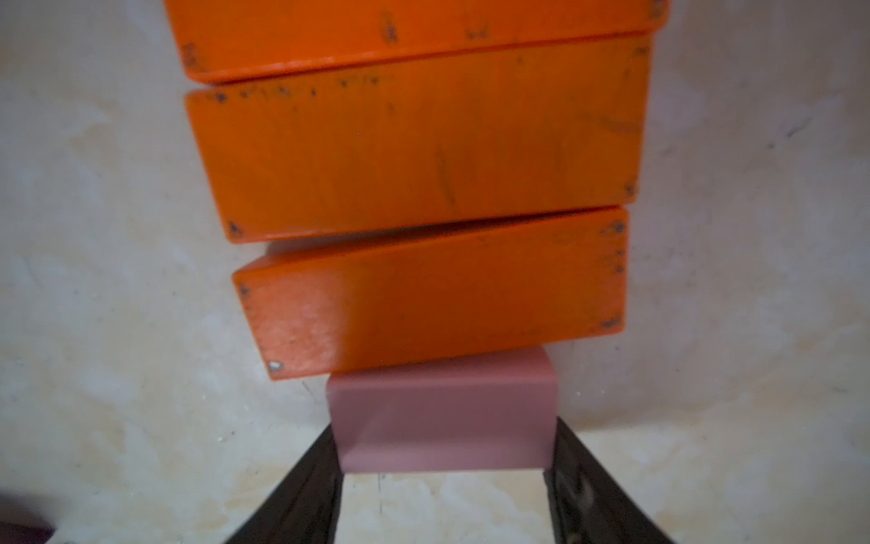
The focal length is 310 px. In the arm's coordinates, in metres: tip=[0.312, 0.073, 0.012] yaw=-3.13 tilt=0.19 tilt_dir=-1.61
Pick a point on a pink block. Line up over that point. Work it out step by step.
Pink block: at (442, 395)
Going straight down, the gripper lands at: (436, 443)
Error right in the picture ≈ 0.001 m
Error up in the picture ≈ 0.026 m
Picture right, in the arm's axes = (cos(yaw), sin(yaw)) = (cos(-3.13), sin(-3.13)) = (-1.000, -0.012)
Picture up, in the arm's axes = (-sin(yaw), cos(yaw)) = (0.012, -1.000)
Move = error right × picture right + error up × picture up = 0.001 × (-1.000, -0.012) + 0.026 × (0.012, -1.000) = (-0.001, -0.026) m
New position = tip + move = (0.312, 0.073) + (-0.001, -0.026) = (0.311, 0.047) m
Distance to move = √((-0.001)² + (-0.026)²) = 0.026 m
Already lined up (within 0.02 m)? 0.026 ≥ 0.02, so no
